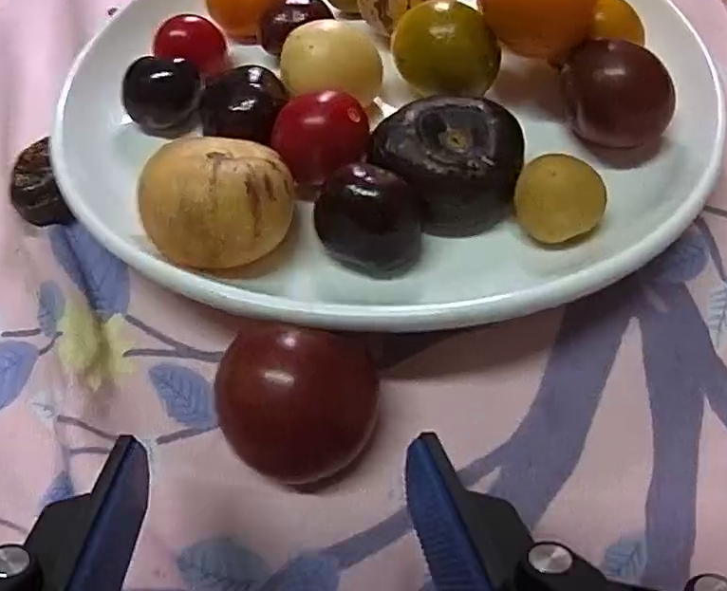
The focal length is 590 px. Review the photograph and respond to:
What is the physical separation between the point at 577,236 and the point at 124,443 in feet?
0.446

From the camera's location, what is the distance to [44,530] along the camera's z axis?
80 mm

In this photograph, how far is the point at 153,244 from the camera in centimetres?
15.7

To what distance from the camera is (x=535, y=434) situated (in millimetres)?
147

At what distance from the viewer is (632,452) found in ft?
0.461

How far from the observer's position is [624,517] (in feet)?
0.431

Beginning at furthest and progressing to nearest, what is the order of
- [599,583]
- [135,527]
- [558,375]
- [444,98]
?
[444,98]
[558,375]
[135,527]
[599,583]

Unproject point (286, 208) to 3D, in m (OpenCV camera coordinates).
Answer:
(-0.021, -0.024, 0.159)

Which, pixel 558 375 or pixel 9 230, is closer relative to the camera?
pixel 558 375

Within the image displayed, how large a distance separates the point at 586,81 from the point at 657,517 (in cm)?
13.1

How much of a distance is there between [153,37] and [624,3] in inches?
8.05

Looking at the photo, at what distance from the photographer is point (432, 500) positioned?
0.334ft

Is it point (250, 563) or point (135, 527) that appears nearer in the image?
point (135, 527)

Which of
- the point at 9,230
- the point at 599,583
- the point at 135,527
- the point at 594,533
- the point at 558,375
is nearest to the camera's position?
the point at 599,583

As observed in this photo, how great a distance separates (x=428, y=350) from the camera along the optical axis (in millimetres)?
164

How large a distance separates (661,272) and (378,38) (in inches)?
6.01

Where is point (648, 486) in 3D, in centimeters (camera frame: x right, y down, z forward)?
(7.6, 4.9, 13.5)

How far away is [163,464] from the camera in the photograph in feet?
0.487

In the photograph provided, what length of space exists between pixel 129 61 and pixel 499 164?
168 mm

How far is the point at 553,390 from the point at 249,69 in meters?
0.144

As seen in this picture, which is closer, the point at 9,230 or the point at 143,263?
the point at 143,263

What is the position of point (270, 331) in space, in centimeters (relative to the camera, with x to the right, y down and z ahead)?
(-2.1, 0.8, 13.2)

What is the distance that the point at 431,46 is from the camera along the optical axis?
18.9cm
